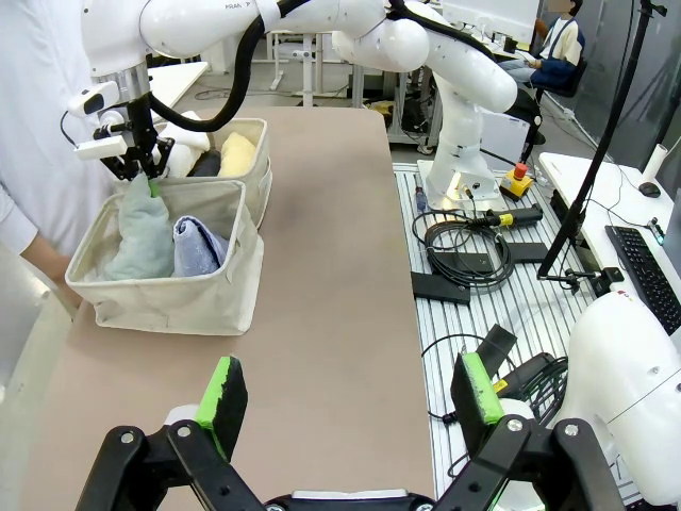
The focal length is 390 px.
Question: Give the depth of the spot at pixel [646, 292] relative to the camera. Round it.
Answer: 29 in.

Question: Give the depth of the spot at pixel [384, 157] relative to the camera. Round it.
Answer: 37 in.

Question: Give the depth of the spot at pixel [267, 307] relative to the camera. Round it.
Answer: 24 in.

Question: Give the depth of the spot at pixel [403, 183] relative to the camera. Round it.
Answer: 44 in.

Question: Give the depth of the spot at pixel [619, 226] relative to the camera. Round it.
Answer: 35 in.

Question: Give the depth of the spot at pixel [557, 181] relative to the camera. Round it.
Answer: 42 in.

